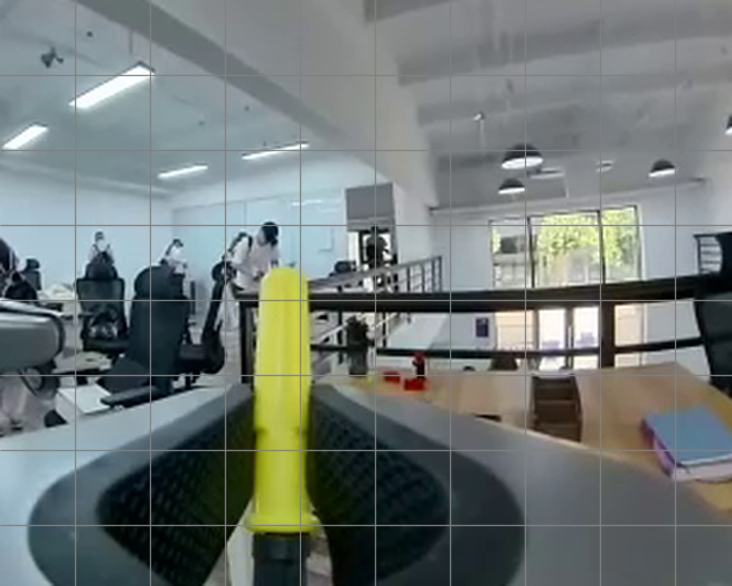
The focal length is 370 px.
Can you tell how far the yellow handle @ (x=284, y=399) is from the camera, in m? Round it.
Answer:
About 0.1 m.
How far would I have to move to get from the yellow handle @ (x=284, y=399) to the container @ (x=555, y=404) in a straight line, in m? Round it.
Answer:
Estimated: 0.9 m.
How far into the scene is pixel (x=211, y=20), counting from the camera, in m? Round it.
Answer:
It's roughly 1.3 m from the lens.
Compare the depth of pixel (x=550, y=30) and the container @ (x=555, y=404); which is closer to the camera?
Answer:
The container @ (x=555, y=404) is nearer.
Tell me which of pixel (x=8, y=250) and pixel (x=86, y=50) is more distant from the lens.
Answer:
That's pixel (x=86, y=50).
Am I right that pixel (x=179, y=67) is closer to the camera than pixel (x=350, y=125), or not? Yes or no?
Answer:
no
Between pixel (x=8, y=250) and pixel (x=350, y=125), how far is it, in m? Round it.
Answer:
They're about 2.9 m apart.
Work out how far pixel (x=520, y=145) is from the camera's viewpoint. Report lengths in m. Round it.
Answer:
The camera is 4.3 m from pixel (x=520, y=145).
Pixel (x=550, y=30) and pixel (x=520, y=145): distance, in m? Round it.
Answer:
Straight line: 1.6 m.
